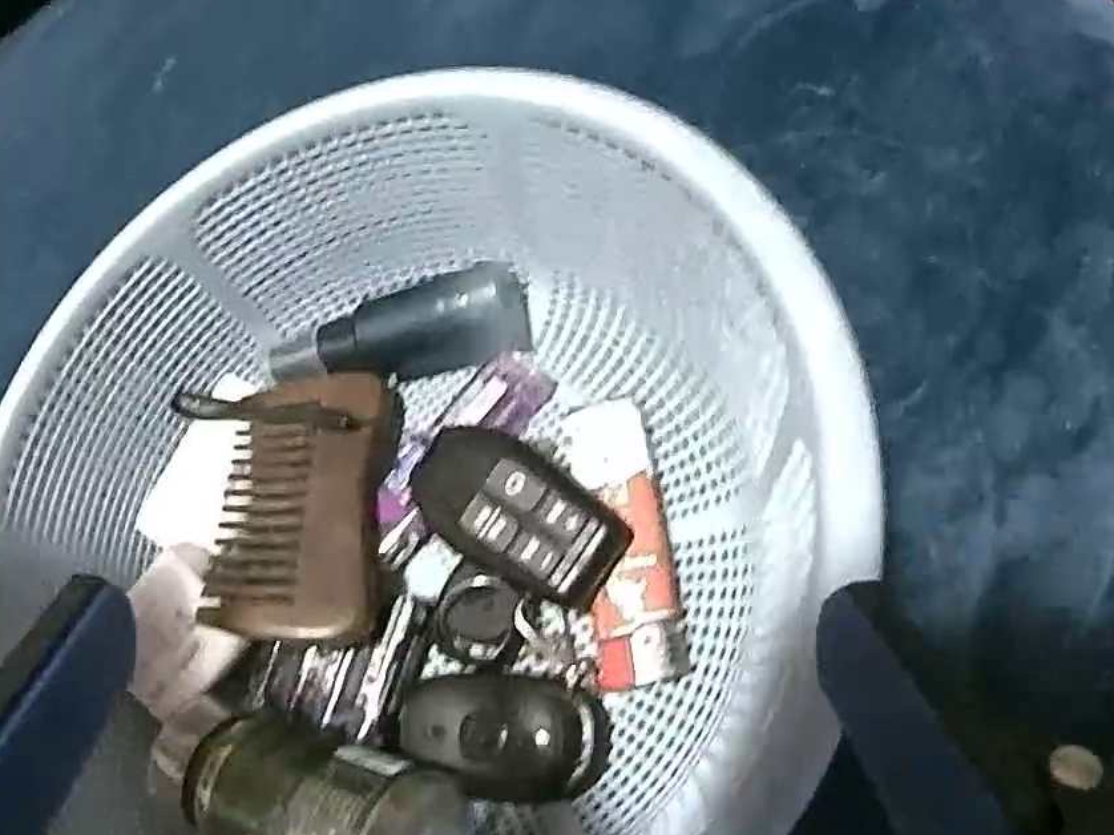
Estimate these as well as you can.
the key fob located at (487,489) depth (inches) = 9
